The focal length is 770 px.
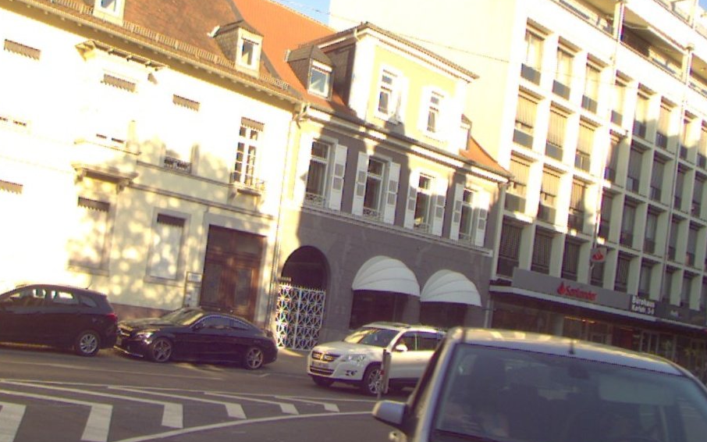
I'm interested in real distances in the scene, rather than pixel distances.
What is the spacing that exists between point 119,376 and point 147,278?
9.39 metres

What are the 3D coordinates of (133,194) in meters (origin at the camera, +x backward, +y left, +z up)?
(-22.53, 6.57, 0.82)

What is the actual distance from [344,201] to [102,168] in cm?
1037

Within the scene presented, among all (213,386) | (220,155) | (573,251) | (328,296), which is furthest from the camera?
(573,251)

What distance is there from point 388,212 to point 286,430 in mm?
20627

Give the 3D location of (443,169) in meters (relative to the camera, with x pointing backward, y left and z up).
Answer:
(-32.94, -3.57, 1.96)

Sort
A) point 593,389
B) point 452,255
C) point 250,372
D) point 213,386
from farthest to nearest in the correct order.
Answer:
point 452,255, point 250,372, point 213,386, point 593,389

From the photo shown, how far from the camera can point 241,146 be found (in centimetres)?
2845

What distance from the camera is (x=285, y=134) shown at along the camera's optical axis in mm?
26826

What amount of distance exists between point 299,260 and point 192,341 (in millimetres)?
11438

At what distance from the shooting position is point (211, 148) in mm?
24563

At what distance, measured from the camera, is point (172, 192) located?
77.1ft

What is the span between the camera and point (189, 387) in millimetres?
13591

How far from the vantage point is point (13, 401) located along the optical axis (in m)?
8.70

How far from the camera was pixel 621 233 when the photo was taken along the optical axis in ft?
143

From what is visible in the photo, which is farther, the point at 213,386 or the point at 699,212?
the point at 699,212

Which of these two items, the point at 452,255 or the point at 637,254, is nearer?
the point at 452,255

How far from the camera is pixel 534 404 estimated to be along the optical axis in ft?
19.0

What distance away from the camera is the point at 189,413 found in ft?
33.7

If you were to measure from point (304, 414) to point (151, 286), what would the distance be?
1208 cm

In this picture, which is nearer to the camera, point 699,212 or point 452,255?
point 452,255

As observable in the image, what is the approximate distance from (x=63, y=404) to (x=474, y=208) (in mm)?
27157

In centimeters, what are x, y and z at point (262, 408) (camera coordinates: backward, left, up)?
(-1207, 145, -287)
